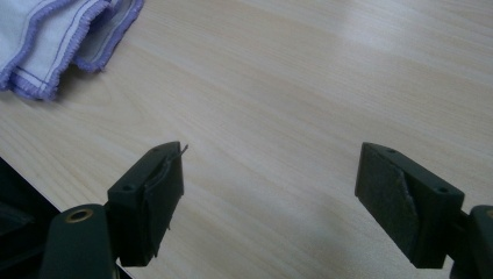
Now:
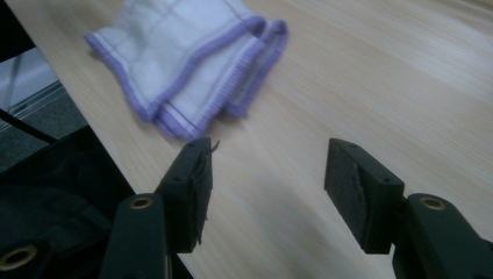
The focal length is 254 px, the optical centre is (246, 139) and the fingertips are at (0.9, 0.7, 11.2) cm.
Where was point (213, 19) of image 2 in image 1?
out of view
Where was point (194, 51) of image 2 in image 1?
[33, 15]
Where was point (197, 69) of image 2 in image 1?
[41, 32]
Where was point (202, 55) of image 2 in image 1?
[41, 17]
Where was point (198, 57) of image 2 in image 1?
[37, 20]
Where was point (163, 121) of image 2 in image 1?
[19, 87]
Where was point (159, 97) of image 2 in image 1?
[9, 64]
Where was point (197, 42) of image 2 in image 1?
[34, 7]
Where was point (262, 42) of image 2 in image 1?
[104, 1]
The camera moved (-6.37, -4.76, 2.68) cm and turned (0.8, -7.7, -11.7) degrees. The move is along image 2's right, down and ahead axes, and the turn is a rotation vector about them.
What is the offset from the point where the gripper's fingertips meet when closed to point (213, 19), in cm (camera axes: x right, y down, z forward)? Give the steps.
Same point in image 1: out of view, so can't triangulate
Depth by eye ≈ 15.8 cm
Right of the camera = (x - centre x) · depth / focal length = (213 - 246) · 15.8 / 254 = -2.1 cm
Down from the camera = (y - centre y) · depth / focal length = (19 - 139) · 15.8 / 254 = -7.5 cm
Offset = (right, down, depth) - fingertips = (-2.1, -7.5, 15.8) - (0.9, 0.7, 11.2) = (-3.0, -8.2, 4.6) cm
Between the fingers? no
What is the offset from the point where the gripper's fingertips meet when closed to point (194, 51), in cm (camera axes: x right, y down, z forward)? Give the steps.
Same point in image 1: (33, 15)
Lens distortion: small
Corrected for the turn = (33, 15) rotated by (-0.8, 7.7, 11.7) degrees = (112, -4)
Parallax in x = 112 - 194 = -82 px
Pixels from centre = 112 - 246 = -134 px
Depth = (focal length · move right - pixels from centre · move ahead) / parallax = (254 · (-6.37) - (-134) · 2.68) / (-82) = (-1617.98 - (-359.12)) / (-82) = -1258.86 / (-82) = 15.4 cm
Right of the camera = (x - centre x) · depth / focal length = (194 - 246) · 15.4 / 254 = -3.2 cm
Down from the camera = (y - centre y) · depth / focal length = (51 - 139) · 15.4 / 254 = -5.3 cm
Offset = (right, down, depth) - fingertips = (-3.2, -5.3, 15.4) - (0.9, 0.7, 11.2) = (-4.1, -6.0, 4.2) cm
Between the fingers? no
